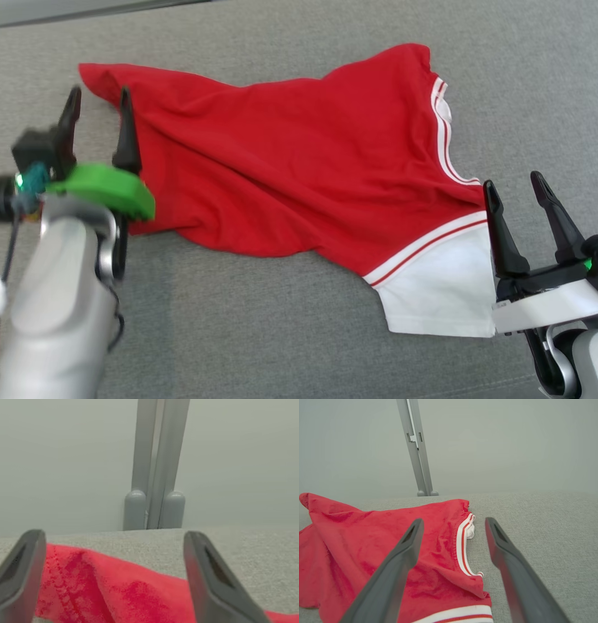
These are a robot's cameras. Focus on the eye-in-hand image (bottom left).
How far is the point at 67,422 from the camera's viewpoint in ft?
1.75

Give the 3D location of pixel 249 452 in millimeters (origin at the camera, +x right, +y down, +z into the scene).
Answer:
(169, -101, 631)

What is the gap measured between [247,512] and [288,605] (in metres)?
0.47

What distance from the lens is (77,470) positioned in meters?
0.58

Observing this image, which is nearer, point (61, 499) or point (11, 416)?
point (11, 416)

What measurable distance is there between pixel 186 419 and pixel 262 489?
0.21 metres

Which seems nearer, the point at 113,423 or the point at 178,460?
the point at 113,423

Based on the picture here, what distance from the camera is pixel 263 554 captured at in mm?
307

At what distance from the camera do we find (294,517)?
74.2cm

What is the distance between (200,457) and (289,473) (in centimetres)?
17.9

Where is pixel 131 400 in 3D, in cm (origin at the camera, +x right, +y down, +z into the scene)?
(-3.0, -16.9, 54.3)

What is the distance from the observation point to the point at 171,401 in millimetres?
553

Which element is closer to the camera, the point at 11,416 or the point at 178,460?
the point at 11,416

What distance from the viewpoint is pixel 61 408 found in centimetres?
52.0

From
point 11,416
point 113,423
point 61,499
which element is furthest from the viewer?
point 61,499

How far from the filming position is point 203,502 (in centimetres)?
67.1

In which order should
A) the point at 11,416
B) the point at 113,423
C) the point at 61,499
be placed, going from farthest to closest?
the point at 61,499, the point at 113,423, the point at 11,416

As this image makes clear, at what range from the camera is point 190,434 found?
1.929 feet

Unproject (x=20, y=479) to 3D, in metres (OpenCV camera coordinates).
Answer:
(-0.216, -0.054, 0.564)

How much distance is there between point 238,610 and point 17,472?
539 millimetres

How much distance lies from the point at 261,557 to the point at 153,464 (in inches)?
13.68

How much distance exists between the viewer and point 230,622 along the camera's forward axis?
7.9 cm
